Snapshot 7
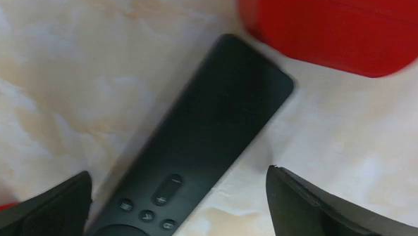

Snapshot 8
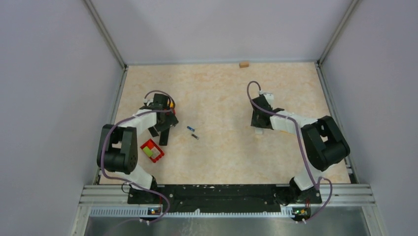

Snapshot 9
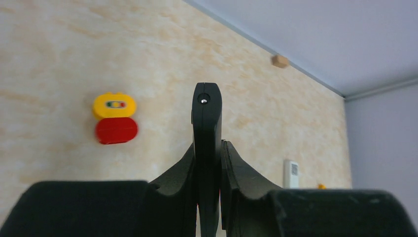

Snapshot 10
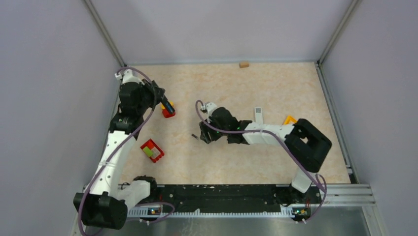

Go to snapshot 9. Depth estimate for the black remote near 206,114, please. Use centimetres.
9.5

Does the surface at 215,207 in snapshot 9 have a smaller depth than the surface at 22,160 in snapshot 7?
yes

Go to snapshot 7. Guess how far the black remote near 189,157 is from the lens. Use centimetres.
13.6

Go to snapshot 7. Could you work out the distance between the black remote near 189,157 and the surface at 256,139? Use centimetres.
3.6

